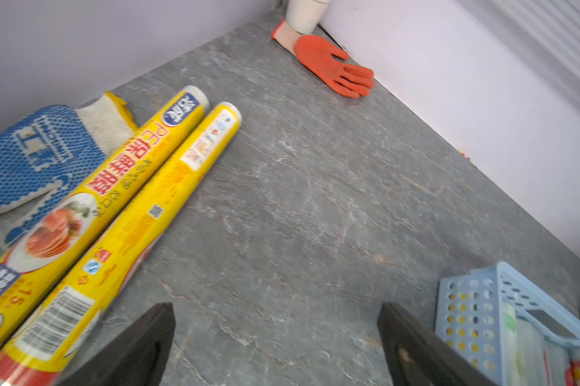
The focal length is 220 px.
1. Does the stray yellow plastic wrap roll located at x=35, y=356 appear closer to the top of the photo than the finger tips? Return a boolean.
False.
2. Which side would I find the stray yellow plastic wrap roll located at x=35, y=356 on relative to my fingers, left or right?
Left.
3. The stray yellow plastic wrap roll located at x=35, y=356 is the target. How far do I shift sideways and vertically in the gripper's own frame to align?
Left by 16.4 cm, then down by 7.6 cm.
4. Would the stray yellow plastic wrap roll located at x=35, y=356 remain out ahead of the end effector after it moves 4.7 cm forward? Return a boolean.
False
